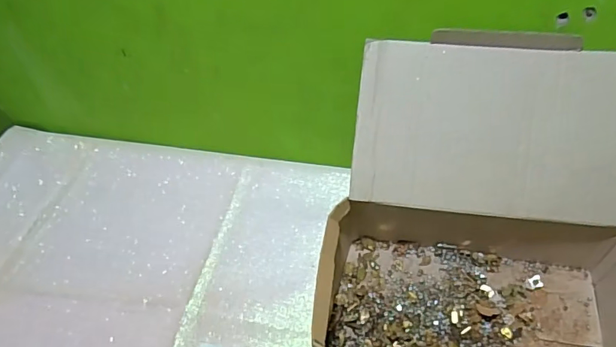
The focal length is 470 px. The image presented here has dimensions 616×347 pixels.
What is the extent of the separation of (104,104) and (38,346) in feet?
1.189

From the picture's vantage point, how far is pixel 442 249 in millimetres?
612

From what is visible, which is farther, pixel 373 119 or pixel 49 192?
pixel 49 192

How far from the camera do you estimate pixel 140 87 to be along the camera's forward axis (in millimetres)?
716

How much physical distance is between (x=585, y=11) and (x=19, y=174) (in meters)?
0.791

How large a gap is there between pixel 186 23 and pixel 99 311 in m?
0.377

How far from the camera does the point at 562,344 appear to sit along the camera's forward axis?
0.517 m

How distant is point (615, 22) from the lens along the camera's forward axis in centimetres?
49.0

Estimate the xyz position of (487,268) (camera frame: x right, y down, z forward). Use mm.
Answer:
(232, 122, 591)

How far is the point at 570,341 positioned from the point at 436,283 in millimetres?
164

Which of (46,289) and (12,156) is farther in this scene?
(12,156)

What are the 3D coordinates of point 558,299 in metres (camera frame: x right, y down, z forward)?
(0.306, 0.155, 0.554)

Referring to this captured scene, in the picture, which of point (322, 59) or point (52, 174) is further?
point (52, 174)

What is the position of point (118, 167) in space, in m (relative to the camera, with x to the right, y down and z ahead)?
(-0.292, -0.007, 0.754)

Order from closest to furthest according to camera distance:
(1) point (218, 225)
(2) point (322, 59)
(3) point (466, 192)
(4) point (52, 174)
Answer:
1. (3) point (466, 192)
2. (2) point (322, 59)
3. (1) point (218, 225)
4. (4) point (52, 174)

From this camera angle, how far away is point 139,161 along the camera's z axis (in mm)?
763

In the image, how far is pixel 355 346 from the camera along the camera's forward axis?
533 mm

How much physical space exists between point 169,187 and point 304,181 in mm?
204

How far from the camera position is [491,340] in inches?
20.67

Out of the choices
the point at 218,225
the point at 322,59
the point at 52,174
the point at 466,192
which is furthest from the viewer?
the point at 52,174

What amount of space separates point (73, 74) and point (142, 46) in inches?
5.29

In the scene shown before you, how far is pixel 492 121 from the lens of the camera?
53.4 centimetres

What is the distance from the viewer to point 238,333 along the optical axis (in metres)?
0.565
